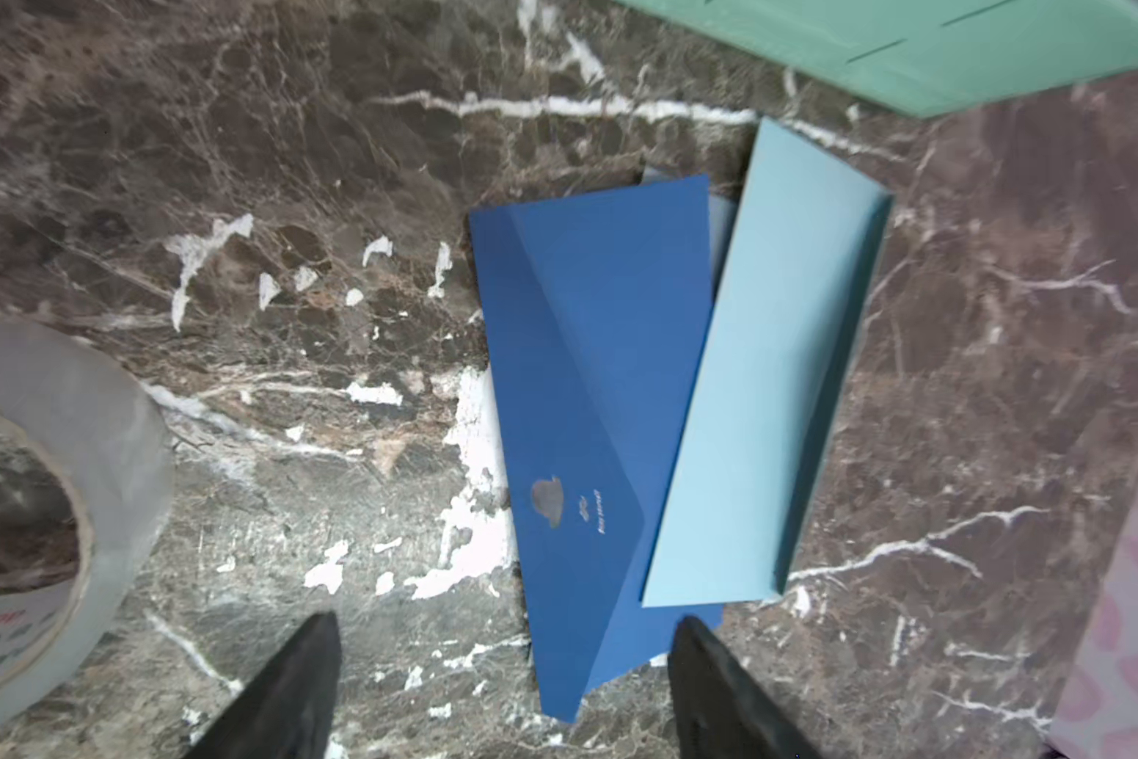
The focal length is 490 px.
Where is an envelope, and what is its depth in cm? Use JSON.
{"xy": [596, 265], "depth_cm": 20.3}
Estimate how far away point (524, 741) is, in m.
0.247
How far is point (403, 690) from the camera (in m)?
0.217
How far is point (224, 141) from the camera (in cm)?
15.8
